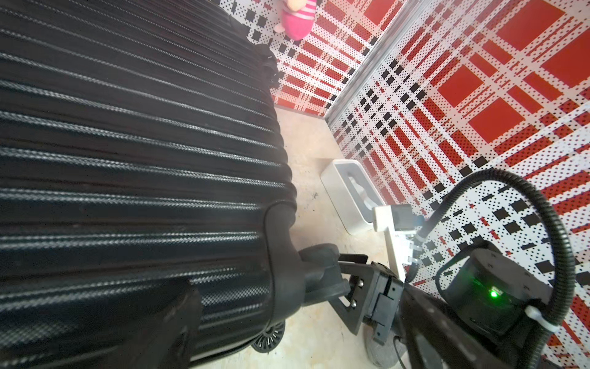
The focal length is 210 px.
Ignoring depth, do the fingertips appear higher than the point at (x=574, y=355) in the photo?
Yes.
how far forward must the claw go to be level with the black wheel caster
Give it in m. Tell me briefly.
0.108 meters in the pointing direction.
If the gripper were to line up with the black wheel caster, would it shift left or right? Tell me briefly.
Left, judging by the image.
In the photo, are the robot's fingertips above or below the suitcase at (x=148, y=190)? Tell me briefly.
The robot's fingertips appear below the suitcase at (x=148, y=190) in the photo.
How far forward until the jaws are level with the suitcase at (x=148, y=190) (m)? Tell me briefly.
Still 0.034 meters.
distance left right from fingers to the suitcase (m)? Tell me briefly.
I'd say 0.079 meters left.
